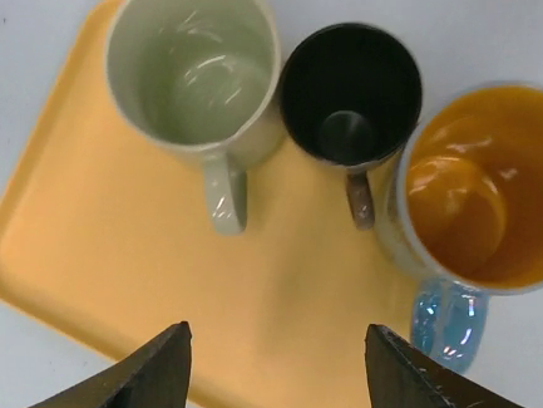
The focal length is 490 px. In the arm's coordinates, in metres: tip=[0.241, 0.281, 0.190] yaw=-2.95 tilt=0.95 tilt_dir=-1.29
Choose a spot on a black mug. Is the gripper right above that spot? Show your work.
Black mug: pixel (351, 94)
Going straight down, the gripper lands at: (311, 319)
Error right in the picture ≈ 0.026 m
Error up in the picture ≈ 0.127 m
Picture right, in the arm's axes = (cos(yaw), sin(yaw)) = (cos(-2.95), sin(-2.95)) = (-0.982, -0.190)
Picture up, in the arm's axes = (-sin(yaw), cos(yaw)) = (0.190, -0.982)
Move = error right × picture right + error up × picture up = 0.026 × (-0.982, -0.190) + 0.127 × (0.190, -0.982) = (-0.001, -0.130) m
New position = tip + move = (0.241, 0.281) + (-0.001, -0.130) = (0.240, 0.151) m
Length of the move = √((-0.001)² + (-0.130)²) = 0.130 m
Lined up (within 0.02 m)? 0.130 ≥ 0.02, so no
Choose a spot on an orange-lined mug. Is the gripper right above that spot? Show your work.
Orange-lined mug: pixel (502, 182)
Going straight down, the gripper lands at: (311, 319)
Error right in the picture ≈ 0.112 m
Error up in the picture ≈ 0.079 m
Picture right, in the arm's axes = (cos(yaw), sin(yaw)) = (cos(-2.95), sin(-2.95)) = (-0.982, -0.190)
Picture up, in the arm's axes = (-sin(yaw), cos(yaw)) = (0.190, -0.982)
Move = error right × picture right + error up × picture up = 0.112 × (-0.982, -0.190) + 0.079 × (0.190, -0.982) = (-0.095, -0.099) m
New position = tip + move = (0.241, 0.281) + (-0.095, -0.099) = (0.146, 0.182) m
Length of the move = √((-0.095)² + (-0.099)²) = 0.137 m
Lined up (within 0.02 m)? 0.137 ≥ 0.02, so no
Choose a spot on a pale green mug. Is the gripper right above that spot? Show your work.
Pale green mug: pixel (195, 69)
Going straight down, the gripper lands at: (311, 319)
Error right in the picture ≈ -0.072 m
Error up in the picture ≈ 0.159 m
Picture right, in the arm's axes = (cos(yaw), sin(yaw)) = (cos(-2.95), sin(-2.95)) = (-0.982, -0.190)
Picture up, in the arm's axes = (-sin(yaw), cos(yaw)) = (0.190, -0.982)
Move = error right × picture right + error up × picture up = -0.072 × (-0.982, -0.190) + 0.159 × (0.190, -0.982) = (0.101, -0.142) m
New position = tip + move = (0.241, 0.281) + (0.101, -0.142) = (0.342, 0.139) m
Length of the move = √(0.101² + (-0.142)²) = 0.174 m
Lined up (within 0.02 m)? 0.174 ≥ 0.02, so no
